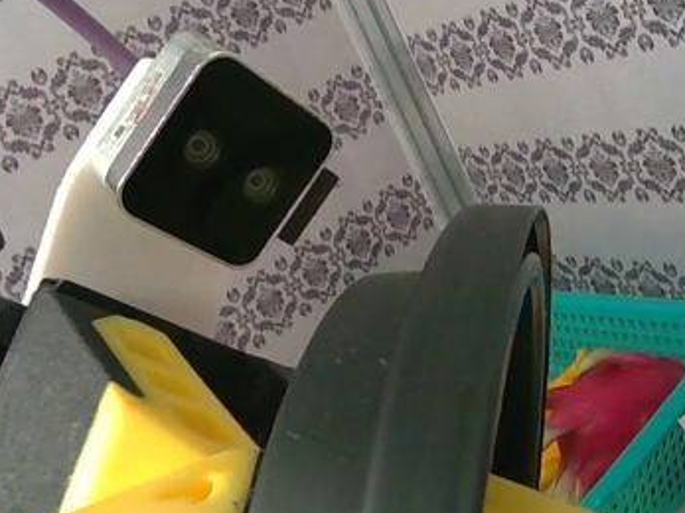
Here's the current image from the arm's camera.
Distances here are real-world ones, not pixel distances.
Between pixel (573, 105) and pixel (668, 281), the distance is 0.18 m.
From the look of it, pixel (38, 401) is 0.12 m from the camera.
Seen from the camera, pixel (212, 283) lies at a depth of 0.19 m.
From the viewpoint of this photo, pixel (291, 20) is 0.79 m away.
Pixel (291, 20) lies at a distance from pixel (38, 401) of about 0.72 m.
The vector from pixel (151, 168) to pixel (297, 210) has a length of 0.04 m.
Between pixel (151, 168) and pixel (573, 105), the object deeper in the scene is pixel (573, 105).
In terms of distance to the camera, between pixel (668, 281) and pixel (297, 210) the larger belongs to pixel (668, 281).
